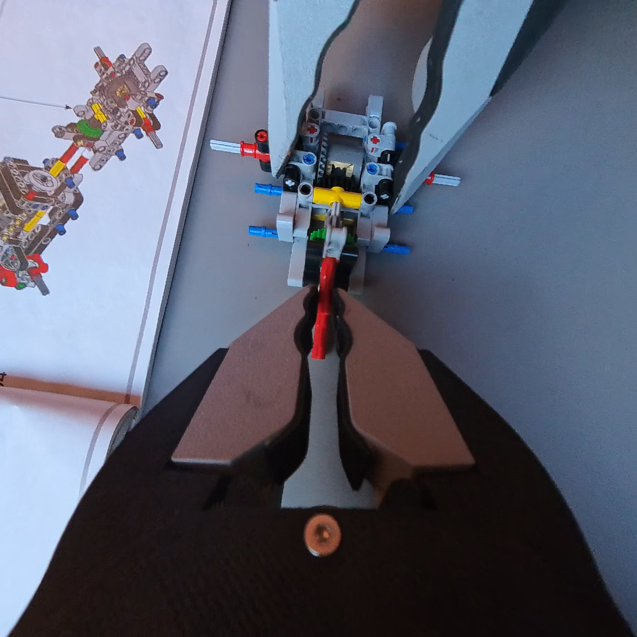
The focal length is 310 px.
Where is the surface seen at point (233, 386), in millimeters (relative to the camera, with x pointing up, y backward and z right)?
(-18, -83, -23)

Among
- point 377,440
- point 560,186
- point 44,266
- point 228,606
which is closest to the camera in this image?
point 228,606

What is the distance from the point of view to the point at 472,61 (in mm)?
116

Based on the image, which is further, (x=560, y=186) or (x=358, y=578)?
(x=560, y=186)

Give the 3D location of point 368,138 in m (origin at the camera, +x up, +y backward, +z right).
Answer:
(0.092, -0.159, 0.026)

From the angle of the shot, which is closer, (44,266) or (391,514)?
(391,514)

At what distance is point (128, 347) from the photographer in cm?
16.1

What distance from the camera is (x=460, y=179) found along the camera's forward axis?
183 mm

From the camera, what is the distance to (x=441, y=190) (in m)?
0.182

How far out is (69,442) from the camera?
139mm

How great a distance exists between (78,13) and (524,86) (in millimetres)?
272

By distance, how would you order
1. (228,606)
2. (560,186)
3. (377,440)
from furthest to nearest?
(560,186)
(377,440)
(228,606)

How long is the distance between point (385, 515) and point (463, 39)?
153 mm

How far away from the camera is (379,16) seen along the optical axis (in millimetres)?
196

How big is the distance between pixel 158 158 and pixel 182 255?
5.6cm

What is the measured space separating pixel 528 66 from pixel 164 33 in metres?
0.225

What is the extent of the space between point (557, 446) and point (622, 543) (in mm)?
59

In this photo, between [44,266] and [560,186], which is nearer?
[44,266]

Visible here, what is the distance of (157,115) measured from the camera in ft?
0.585

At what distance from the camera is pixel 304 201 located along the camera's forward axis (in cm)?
15.4

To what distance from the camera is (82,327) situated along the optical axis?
0.162 meters

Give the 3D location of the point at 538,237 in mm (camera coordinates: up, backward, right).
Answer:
(48, -181, 130)

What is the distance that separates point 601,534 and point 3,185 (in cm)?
36.9
